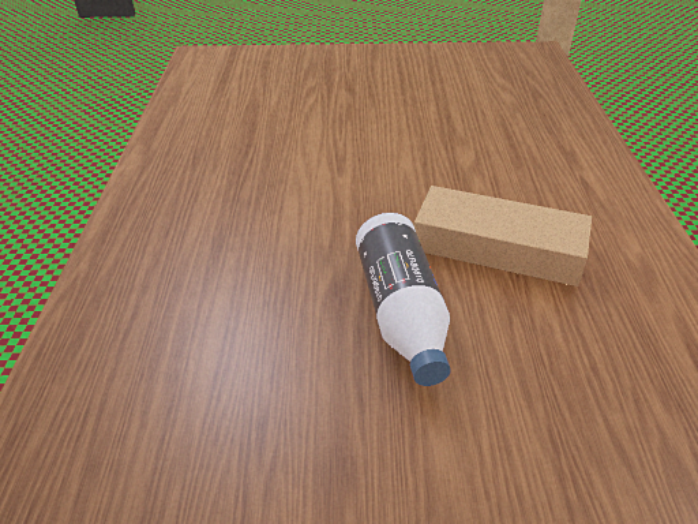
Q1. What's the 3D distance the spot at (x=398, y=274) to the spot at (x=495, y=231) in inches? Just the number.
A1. 5.3

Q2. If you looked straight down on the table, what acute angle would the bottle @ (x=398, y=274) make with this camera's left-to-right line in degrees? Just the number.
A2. 80

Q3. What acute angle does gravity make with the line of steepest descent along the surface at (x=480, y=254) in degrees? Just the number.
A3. 0

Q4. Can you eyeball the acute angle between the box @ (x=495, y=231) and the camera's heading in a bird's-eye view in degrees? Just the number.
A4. 70

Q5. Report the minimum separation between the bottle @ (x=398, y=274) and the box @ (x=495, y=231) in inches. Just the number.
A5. 0.4

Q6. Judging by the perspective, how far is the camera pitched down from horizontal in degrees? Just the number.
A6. 41

